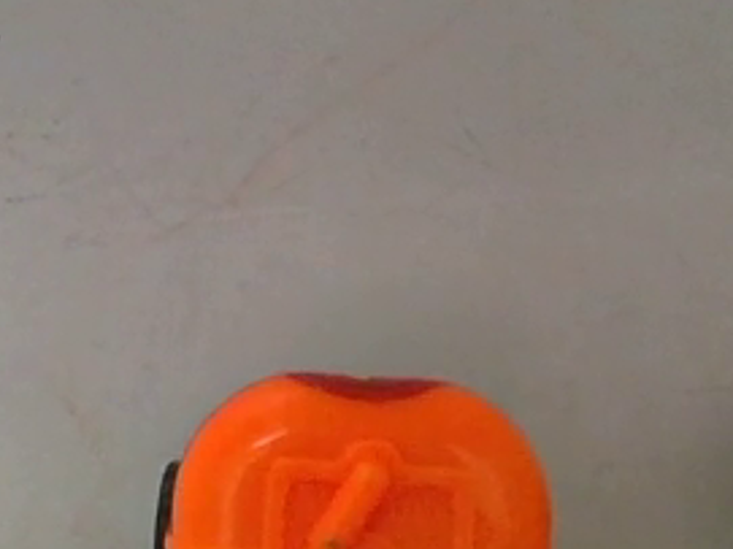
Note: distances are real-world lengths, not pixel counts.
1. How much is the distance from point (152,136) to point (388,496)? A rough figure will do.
54mm.
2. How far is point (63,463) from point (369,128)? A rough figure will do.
45mm.
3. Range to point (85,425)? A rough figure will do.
102mm.
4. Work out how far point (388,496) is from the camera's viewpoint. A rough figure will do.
66mm.
